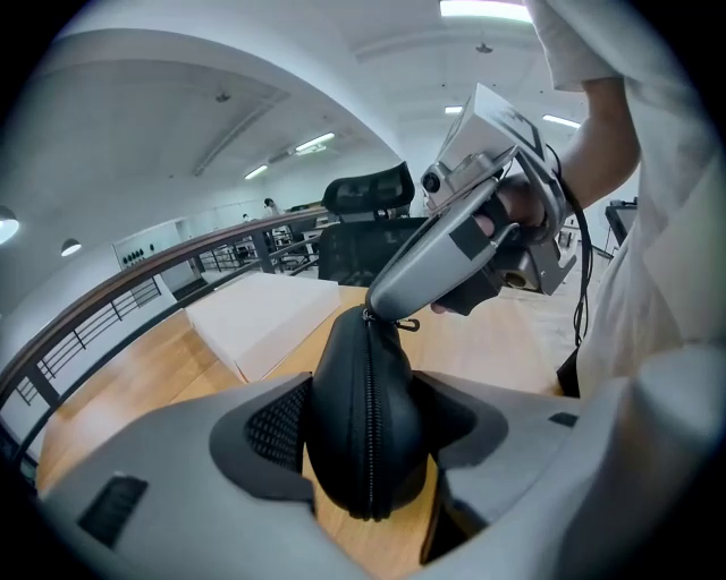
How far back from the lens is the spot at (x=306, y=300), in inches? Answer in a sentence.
From where the picture was taken, the spot at (x=306, y=300) is about 12 in away.
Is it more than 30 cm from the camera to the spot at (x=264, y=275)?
Yes.
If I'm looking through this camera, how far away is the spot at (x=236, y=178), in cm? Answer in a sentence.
Seen from the camera, the spot at (x=236, y=178) lies at a depth of 409 cm.
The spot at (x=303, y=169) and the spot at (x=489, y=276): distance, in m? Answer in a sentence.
A straight line from the spot at (x=303, y=169) to the spot at (x=489, y=276) would be 5.61 m long.
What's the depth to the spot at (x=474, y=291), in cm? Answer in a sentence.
From where the picture was taken, the spot at (x=474, y=291) is about 13 cm away.
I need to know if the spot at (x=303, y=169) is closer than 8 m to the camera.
Yes.
